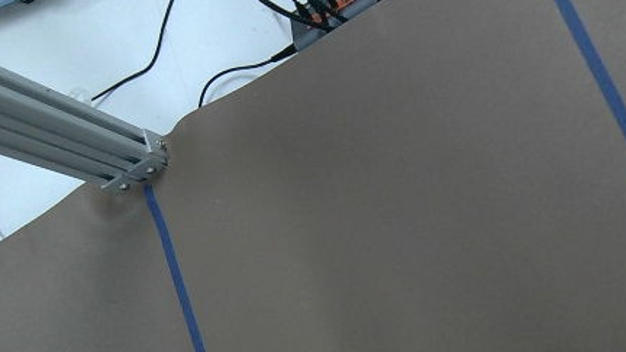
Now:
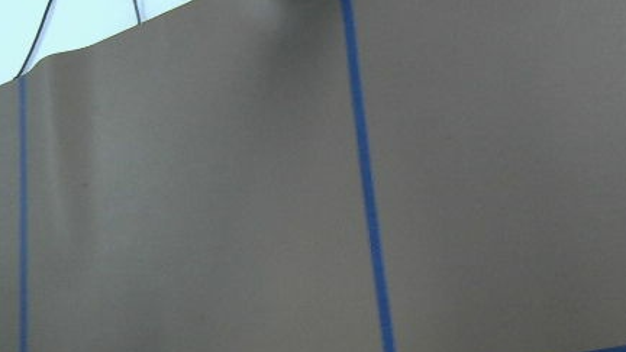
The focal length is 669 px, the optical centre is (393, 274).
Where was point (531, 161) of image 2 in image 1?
[542, 142]
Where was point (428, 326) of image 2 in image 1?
[508, 319]
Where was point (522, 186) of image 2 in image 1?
[543, 166]
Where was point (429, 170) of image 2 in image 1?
[458, 185]
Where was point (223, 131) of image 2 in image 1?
[276, 220]
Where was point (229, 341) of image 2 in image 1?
out of view
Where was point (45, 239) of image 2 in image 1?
out of view
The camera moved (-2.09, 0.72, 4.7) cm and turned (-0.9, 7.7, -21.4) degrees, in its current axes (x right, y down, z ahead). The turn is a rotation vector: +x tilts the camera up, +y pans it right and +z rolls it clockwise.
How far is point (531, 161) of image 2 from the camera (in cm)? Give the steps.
Match in image 1: (542, 142)
Lens distortion: small
Without the rotation = (542, 142) rotated by (0.9, -7.7, 21.4) degrees = (491, 180)
Disparity in x = 491 - 531 = -40 px
Pixels from centre = 491 - 393 = 98 px
Depth = (focal length · move right - pixels from centre · move ahead) / disparity = (669 · (-2.09) - 98 · 4.7) / (-40) = (-1398.21 - 460.6) / (-40) = -1858.81 / (-40) = 46.5 cm
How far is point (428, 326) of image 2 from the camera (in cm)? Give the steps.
Match in image 1: (508, 319)
Lens distortion: small
Without the rotation = (508, 319) rotated by (0.9, -7.7, 21.4) degrees = (397, 330)
Disparity in x = 397 - 428 = -31 px
Pixels from centre = 397 - 393 = 4 px
Depth = (focal length · move right - pixels from centre · move ahead) / disparity = (669 · (-2.09) - 4 · 4.7) / (-31) = (-1398.21 - 18.8) / (-31) = -1417.01 / (-31) = 45.7 cm
